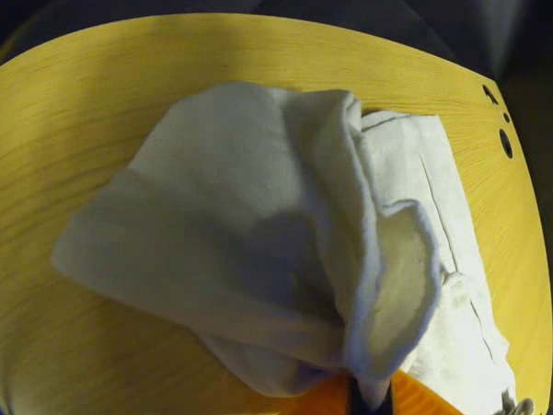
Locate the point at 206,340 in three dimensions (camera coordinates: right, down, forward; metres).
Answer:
(-0.033, 0.060, 0.110)

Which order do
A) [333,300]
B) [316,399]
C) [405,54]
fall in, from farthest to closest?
[405,54] > [333,300] > [316,399]

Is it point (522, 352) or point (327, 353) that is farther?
point (522, 352)

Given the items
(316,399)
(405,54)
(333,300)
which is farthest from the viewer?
(405,54)

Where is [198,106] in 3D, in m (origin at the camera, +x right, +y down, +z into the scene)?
(-0.039, -0.052, 0.126)

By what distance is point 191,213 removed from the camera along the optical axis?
118 millimetres

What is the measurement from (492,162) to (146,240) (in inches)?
14.00

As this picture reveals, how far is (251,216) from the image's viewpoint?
0.124m

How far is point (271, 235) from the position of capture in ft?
0.408

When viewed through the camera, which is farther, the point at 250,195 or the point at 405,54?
the point at 405,54

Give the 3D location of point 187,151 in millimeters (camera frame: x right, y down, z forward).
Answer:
(-40, -27, 122)

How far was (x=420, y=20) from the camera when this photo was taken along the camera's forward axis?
36.7cm

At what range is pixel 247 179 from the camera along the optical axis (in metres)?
0.127

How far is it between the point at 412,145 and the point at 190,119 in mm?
142

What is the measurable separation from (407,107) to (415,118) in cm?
1.6

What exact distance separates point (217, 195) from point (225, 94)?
56mm

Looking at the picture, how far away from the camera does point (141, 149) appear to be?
4.56 inches

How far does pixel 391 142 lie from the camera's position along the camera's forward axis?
17.1 cm

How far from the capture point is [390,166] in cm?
16.5

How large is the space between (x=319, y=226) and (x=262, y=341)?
6.1 cm

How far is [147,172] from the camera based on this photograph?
116 mm

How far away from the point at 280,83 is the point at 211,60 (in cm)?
4.0
